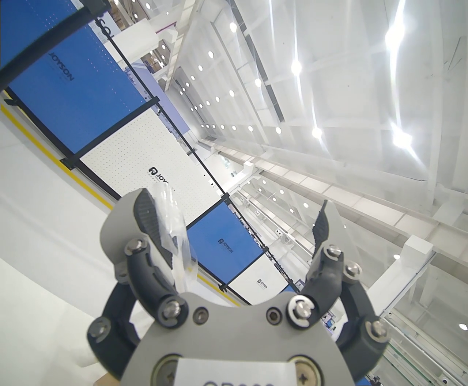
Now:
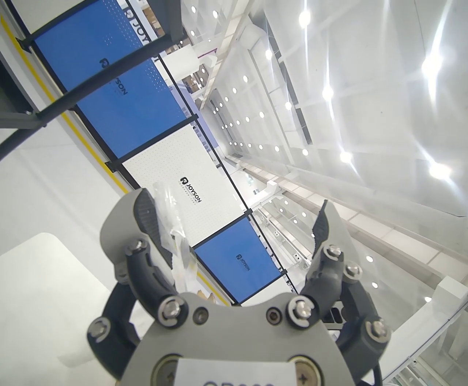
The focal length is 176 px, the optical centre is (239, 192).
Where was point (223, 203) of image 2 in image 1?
[198, 190]
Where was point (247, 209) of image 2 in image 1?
[224, 193]
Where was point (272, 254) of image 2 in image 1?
[253, 234]
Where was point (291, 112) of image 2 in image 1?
[262, 89]
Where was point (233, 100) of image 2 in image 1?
[200, 79]
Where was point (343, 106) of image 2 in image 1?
[312, 80]
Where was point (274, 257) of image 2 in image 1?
[255, 236]
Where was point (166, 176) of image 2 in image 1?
[133, 168]
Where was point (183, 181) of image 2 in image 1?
[152, 171]
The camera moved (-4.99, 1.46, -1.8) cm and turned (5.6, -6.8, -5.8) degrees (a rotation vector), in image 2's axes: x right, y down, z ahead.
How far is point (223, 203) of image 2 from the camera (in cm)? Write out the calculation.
Match in image 1: (198, 190)
Lens distortion: small
Corrected for the turn = (198, 190) rotated by (-5.6, 6.8, 5.8) degrees = (219, 204)
Shift in x = 219 - 223 = -4 px, too small to triangulate
Depth ≈ 246.9 cm
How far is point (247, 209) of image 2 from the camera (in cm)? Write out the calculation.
Match in image 1: (224, 193)
Lens distortion: small
Corrected for the turn = (224, 193) rotated by (-5.6, 6.8, 5.8) degrees = (244, 210)
Shift in x = 244 - 247 = -3 px, too small to triangulate
Depth ≈ 259.6 cm
